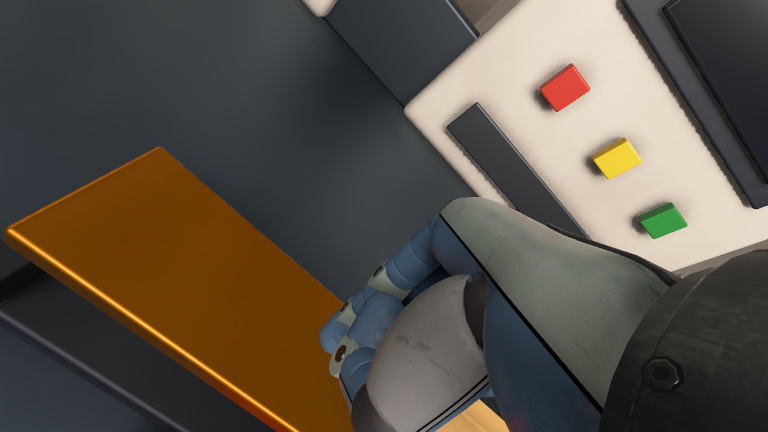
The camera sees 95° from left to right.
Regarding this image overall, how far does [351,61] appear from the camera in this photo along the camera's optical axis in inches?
35.85

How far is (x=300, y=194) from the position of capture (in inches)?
21.92

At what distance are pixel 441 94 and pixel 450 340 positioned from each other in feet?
2.946

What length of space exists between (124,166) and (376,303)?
26.2 centimetres

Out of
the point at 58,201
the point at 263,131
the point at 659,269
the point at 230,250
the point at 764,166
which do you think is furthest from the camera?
the point at 764,166

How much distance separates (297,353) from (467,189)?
81.6 centimetres

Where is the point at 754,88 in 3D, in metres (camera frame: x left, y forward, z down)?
(-0.723, 0.691, -0.249)

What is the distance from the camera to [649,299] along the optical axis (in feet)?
0.176

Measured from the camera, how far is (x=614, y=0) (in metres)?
0.701

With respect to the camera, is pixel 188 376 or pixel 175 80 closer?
pixel 188 376

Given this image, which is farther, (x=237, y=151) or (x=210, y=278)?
(x=237, y=151)

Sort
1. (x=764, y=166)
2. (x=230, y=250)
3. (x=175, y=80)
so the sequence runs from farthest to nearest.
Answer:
(x=764, y=166) → (x=175, y=80) → (x=230, y=250)

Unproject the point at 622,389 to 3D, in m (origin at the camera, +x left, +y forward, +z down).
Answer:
(-0.029, 0.043, 0.021)

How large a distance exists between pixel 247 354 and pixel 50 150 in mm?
295

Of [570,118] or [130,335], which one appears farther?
[570,118]

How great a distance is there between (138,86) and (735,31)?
3.269 ft

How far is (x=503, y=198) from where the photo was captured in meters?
1.013

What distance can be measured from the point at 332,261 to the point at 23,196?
0.339m

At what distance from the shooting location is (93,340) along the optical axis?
0.934 ft

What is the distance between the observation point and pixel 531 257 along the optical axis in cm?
6.9

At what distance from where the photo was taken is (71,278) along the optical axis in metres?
0.222

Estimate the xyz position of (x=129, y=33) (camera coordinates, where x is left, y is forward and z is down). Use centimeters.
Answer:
(34.7, 48.3, -24.9)

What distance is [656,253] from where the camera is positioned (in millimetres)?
979
